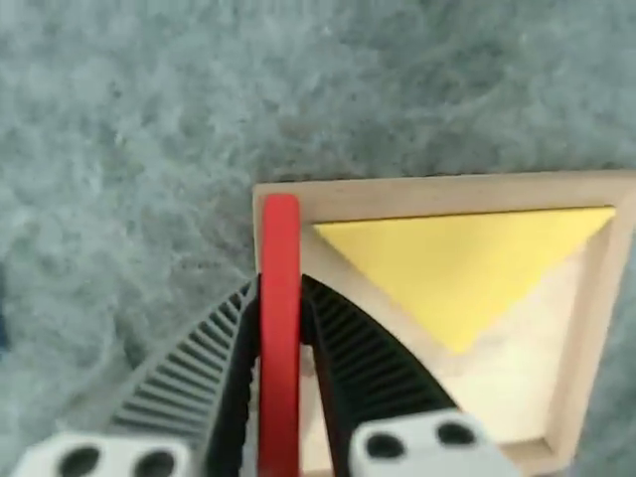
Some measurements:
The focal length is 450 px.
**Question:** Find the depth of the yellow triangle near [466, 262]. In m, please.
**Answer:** The yellow triangle near [466, 262] sits about 0.134 metres away.

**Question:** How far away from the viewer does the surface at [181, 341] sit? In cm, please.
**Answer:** It's roughly 9.7 centimetres from the lens.

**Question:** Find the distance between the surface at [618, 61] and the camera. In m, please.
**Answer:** Around 0.119 metres.

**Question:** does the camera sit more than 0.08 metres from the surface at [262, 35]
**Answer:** yep

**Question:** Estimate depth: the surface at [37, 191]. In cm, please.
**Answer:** 12.3 centimetres.

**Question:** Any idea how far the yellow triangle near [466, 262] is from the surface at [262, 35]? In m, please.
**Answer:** Somewhere around 0.085 metres.

